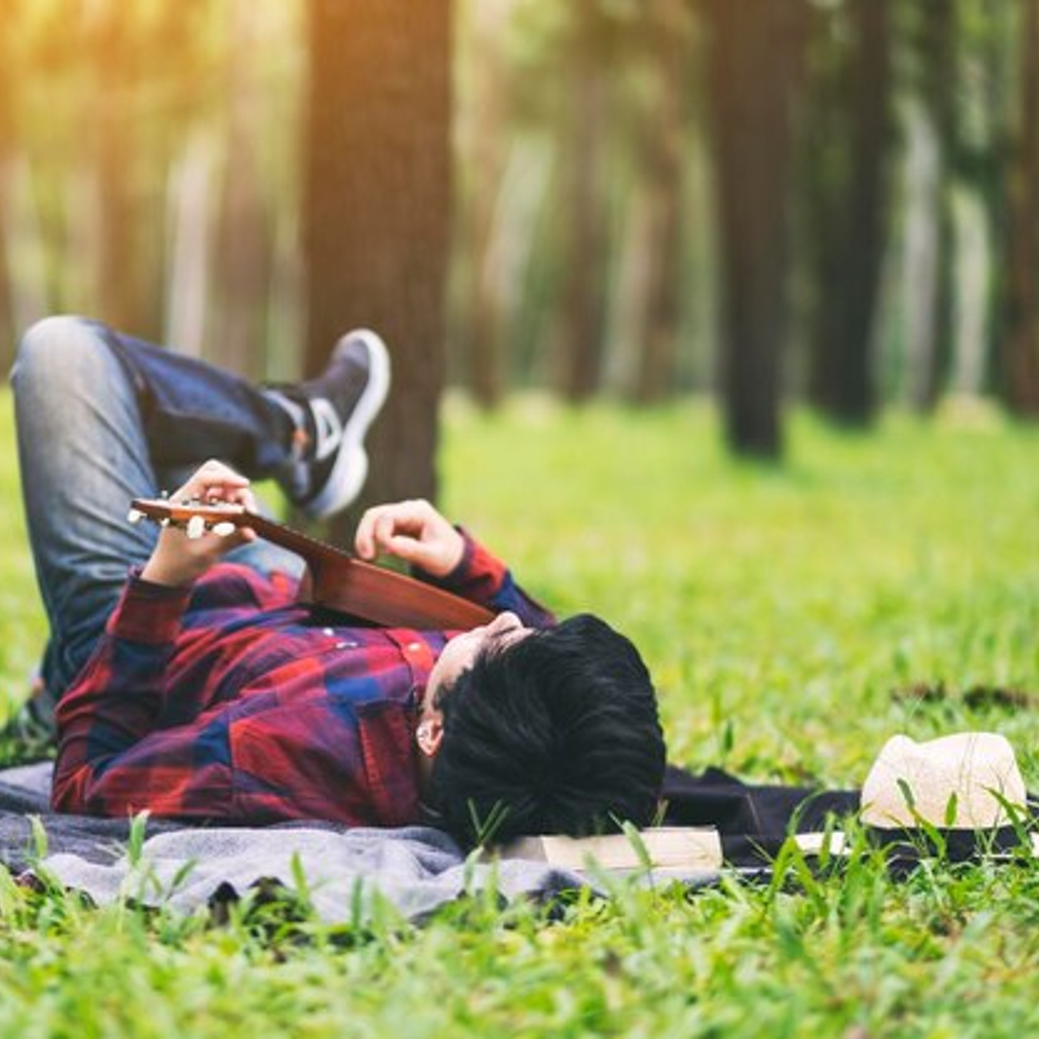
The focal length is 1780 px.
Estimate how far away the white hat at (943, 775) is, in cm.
357.8
